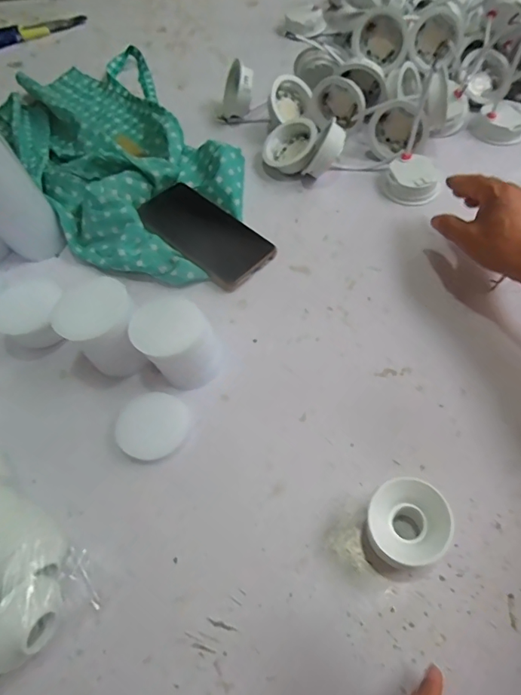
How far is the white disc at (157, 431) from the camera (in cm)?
40.5
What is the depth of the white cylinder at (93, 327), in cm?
41.0
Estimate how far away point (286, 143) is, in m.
0.560
